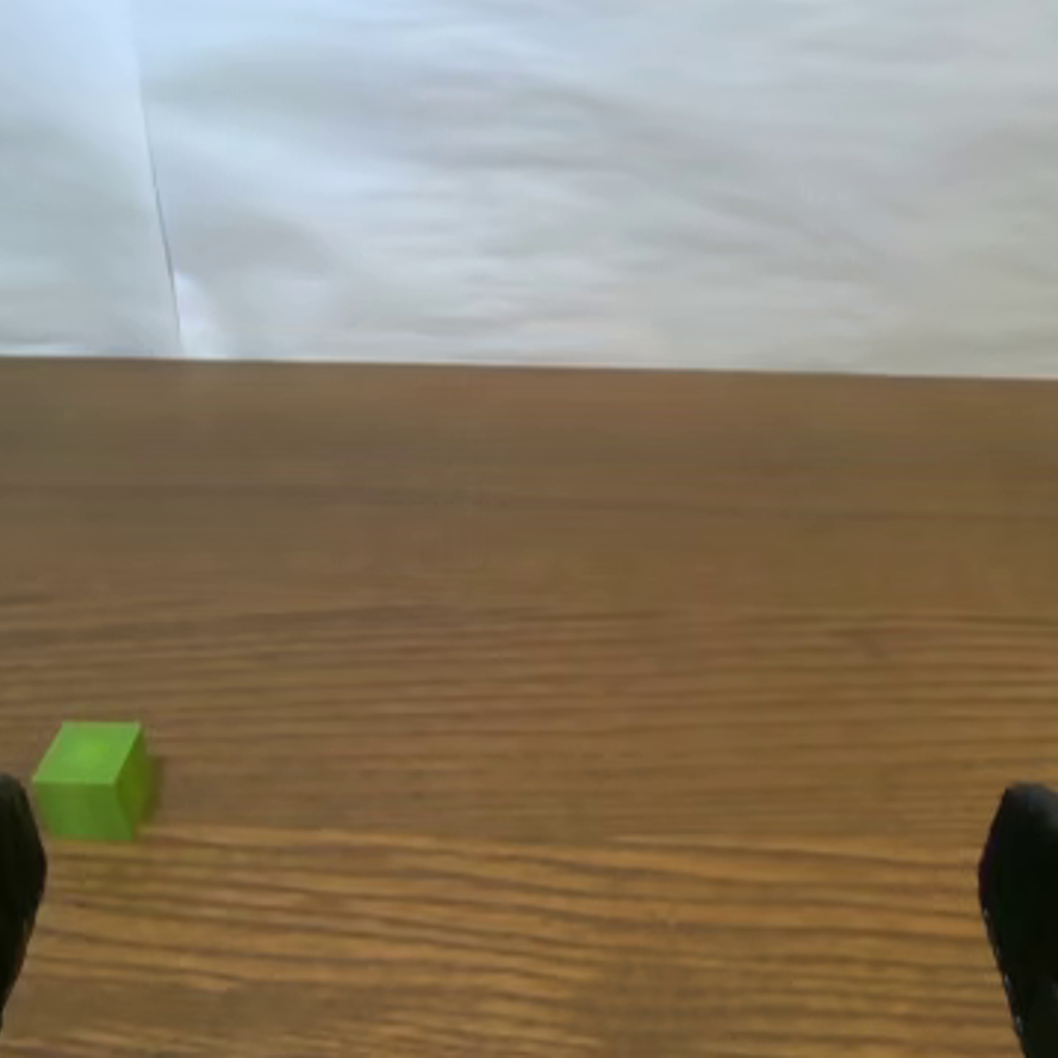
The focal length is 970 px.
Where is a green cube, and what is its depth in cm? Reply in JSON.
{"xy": [92, 779], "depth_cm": 30.3}
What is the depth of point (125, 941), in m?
0.28
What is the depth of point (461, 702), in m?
0.37
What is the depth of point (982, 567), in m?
0.46
